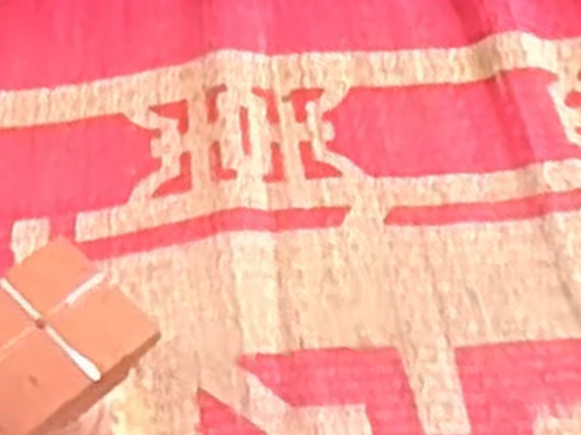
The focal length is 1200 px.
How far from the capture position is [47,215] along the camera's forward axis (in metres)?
0.770

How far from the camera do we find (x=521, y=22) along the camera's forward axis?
868mm

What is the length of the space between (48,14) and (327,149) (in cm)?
23.8

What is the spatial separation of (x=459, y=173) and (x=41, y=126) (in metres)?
0.283

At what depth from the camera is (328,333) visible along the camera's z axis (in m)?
0.721

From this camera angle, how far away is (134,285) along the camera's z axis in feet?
2.421

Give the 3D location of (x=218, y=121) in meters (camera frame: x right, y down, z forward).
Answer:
(-0.049, -0.065, 0.818)

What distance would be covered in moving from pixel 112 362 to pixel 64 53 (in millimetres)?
392

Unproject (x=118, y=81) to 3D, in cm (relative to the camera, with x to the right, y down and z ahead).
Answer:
(-12.1, -9.6, 84.7)

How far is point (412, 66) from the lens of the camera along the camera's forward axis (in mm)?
855

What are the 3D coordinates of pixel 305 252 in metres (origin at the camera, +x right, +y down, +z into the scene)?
(0.009, 0.022, 0.757)

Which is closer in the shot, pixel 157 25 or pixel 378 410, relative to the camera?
pixel 378 410

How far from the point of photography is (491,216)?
0.777 m

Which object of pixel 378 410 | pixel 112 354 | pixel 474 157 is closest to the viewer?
pixel 112 354

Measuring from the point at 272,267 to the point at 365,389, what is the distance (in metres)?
0.098

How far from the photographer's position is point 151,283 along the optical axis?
29.08 inches

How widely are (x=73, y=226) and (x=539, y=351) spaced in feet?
0.979

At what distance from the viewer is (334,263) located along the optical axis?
753 mm

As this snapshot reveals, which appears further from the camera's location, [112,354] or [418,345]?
[418,345]

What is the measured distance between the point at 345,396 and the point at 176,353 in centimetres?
10.2

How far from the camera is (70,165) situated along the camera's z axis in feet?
2.608

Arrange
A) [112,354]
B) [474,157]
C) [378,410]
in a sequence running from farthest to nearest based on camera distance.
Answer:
[474,157] > [378,410] > [112,354]
